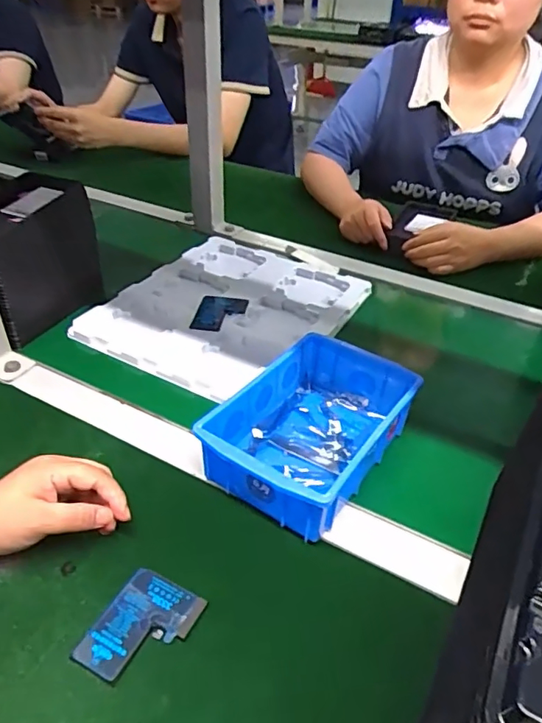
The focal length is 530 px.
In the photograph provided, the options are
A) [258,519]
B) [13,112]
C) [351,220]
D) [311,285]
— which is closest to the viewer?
[258,519]

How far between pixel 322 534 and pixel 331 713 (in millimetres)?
130

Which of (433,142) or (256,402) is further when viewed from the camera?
(433,142)

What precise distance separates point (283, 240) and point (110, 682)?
697 mm

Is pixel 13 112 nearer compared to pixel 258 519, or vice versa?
pixel 258 519

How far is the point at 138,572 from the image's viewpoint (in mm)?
406

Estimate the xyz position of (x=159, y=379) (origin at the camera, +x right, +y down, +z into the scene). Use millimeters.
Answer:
(-129, 21, 611)

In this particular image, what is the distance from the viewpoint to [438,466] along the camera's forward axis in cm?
52.0

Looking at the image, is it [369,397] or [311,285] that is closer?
[369,397]

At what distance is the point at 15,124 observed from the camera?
1229 millimetres

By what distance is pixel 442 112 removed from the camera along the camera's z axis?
3.238ft

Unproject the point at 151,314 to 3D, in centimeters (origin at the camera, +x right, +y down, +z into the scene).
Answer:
(-16.0, -6.2, 70.5)

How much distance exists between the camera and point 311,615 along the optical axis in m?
0.395

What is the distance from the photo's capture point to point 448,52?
3.197 ft

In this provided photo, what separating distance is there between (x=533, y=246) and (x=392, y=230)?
0.723 ft

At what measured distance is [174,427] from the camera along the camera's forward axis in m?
0.549

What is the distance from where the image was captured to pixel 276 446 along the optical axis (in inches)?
20.10

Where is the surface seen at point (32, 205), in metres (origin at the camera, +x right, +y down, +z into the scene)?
(-0.286, -0.188, 0.635)

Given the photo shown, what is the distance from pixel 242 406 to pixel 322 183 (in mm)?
724

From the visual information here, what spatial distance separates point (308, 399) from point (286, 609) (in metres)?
0.234

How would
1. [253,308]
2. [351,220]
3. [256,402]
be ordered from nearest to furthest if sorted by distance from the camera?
1. [256,402]
2. [253,308]
3. [351,220]

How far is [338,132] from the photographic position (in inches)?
41.87

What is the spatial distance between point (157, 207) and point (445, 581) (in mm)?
818
